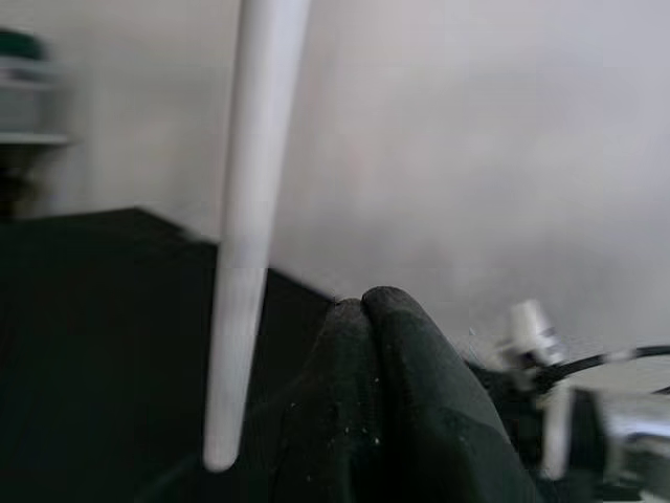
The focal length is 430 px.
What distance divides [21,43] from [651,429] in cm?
113.3

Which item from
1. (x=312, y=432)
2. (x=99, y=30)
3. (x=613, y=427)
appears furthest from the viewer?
(x=99, y=30)

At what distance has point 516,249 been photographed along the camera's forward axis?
1.741 ft

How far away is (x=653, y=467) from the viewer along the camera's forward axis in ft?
0.804

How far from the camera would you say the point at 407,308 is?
0.083 metres

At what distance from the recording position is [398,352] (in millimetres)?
70

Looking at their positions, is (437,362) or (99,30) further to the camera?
(99,30)

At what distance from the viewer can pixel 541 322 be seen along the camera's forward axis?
30.1cm

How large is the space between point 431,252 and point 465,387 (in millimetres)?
536

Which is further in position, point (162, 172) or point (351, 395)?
point (162, 172)

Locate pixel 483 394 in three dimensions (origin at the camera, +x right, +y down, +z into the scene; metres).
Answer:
(0.022, 0.022, 0.065)

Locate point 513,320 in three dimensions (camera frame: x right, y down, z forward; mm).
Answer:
(126, 50, 308)

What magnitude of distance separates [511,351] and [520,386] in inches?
0.94

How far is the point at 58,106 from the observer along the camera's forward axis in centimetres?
91.6

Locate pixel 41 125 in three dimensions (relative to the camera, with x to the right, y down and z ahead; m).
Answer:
(-0.645, -0.272, 0.919)

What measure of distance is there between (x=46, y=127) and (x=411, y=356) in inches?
43.95

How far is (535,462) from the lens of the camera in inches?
10.54

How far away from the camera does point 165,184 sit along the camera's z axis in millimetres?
823

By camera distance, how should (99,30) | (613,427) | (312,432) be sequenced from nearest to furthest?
(312,432) < (613,427) < (99,30)

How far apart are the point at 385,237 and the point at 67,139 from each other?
766 mm

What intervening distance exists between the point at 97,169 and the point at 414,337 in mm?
1002

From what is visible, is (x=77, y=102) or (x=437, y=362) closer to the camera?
(x=437, y=362)

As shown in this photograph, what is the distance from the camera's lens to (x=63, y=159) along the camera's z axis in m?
0.957
